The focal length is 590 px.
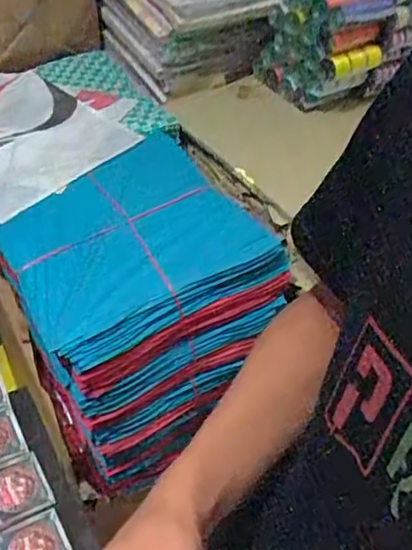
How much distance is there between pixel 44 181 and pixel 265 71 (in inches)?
20.80

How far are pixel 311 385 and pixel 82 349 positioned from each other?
401mm

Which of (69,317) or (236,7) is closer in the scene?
(69,317)

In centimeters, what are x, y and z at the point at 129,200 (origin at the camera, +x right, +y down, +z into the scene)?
(-13.4, -13.0, 102.4)

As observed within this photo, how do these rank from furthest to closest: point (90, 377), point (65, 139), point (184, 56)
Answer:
point (184, 56) > point (65, 139) > point (90, 377)

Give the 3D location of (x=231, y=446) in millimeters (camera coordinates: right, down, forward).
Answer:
(17, 117, 398)

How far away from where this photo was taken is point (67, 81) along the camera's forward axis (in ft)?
3.846

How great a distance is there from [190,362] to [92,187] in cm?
33.7

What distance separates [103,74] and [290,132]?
0.409m

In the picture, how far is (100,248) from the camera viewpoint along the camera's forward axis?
2.775ft

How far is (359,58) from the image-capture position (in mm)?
1106

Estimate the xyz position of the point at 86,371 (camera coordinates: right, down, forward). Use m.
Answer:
(-0.157, 0.127, 0.765)

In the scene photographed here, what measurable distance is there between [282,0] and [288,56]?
0.378ft

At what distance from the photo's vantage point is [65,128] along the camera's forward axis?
3.439 feet

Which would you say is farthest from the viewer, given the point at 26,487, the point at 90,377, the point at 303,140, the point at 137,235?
the point at 303,140

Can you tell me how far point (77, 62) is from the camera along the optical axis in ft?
4.034

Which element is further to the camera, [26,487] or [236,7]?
[236,7]

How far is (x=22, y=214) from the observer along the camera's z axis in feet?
2.990

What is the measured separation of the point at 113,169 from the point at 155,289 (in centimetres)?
28.1

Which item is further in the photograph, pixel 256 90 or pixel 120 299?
pixel 256 90

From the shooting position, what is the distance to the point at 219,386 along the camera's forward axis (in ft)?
3.218

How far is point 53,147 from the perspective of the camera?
1.006m

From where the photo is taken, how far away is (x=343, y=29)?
104.6 cm
